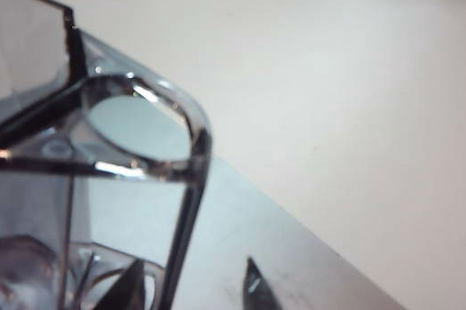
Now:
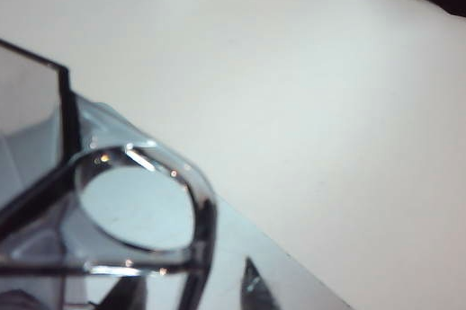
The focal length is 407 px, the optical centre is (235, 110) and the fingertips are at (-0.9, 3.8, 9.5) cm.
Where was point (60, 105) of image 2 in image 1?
[66, 39]
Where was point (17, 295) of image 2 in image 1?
[27, 239]
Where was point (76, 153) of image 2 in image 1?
[82, 77]
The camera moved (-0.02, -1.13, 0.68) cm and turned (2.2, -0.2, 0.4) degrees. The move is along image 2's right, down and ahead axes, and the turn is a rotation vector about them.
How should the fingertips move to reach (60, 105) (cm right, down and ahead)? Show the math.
Match in image 1: (66, 39)
Lens distortion: small
Without the rotation = (66, 39) rotated by (-2.2, 0.2, -0.4) degrees = (68, 56)
Disparity in y = 56 - 105 = -49 px
Pixels from centre = 56 - 110 = -54 px
Depth = (focal length * move down - pixels from centre * move ahead) / disparity = (407 * (-1.13) - (-54) * 0.68) / (-49) = (-459.91 - (-36.72)) / (-49) = -423.19 / (-49) = 8.6 cm
Right of the camera = (x - centre x) * depth / focal length = (60 - 235) * 8.6 / 407 = -3.7 cm
Down from the camera = (y - centre y) * depth / focal length = (105 - 110) * 8.6 / 407 = -0.1 cm
Offset = (right, down, depth) - fingertips = (-3.7, -0.1, 8.6) - (-0.9, 3.8, 9.5) = (-2.8, -3.9, -0.9) cm
Would closing now pinch that exact spot? no
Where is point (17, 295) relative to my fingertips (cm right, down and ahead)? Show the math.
Match in image 1: (27, 239)
Lens distortion: small
Without the rotation = (27, 239) rotated by (-2.2, 0.2, -0.4) degrees = (27, 258)
Disparity in y = 258 - 295 = -37 px
Pixels from centre = 258 - 110 = 148 px
Depth = (focal length * move down - pixels from centre * move ahead) / disparity = (407 * (-1.13) - 148 * 0.68) / (-37) = (-459.91 - 100.64) / (-37) = -560.55 / (-37) = 15.1 cm
Right of the camera = (x - centre x) * depth / focal length = (17 - 235) * 15.1 / 407 = -8.1 cm
Down from the camera = (y - centre y) * depth / focal length = (295 - 110) * 15.1 / 407 = 6.9 cm
Offset = (right, down, depth) - fingertips = (-8.1, 6.9, 15.1) - (-0.9, 3.8, 9.5) = (-7.2, 3.1, 5.6) cm
Would closing now pinch that exact spot? no
